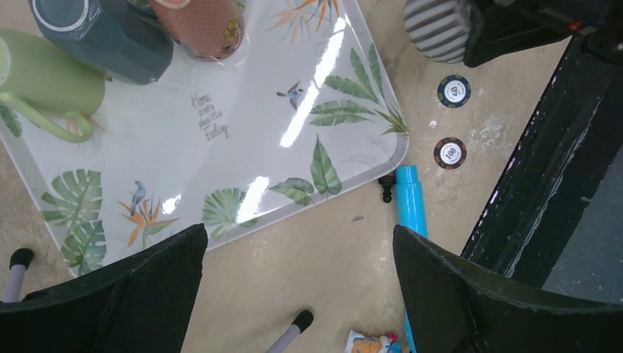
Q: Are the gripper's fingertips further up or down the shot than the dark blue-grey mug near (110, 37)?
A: Down.
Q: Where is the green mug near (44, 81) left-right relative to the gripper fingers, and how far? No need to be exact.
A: Left by 256 mm.
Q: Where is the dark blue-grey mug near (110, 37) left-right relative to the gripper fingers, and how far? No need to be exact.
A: Left by 177 mm.
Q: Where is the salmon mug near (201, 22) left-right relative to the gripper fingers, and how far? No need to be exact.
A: Left by 100 mm.
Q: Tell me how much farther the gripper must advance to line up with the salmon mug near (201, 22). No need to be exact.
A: 227 mm.
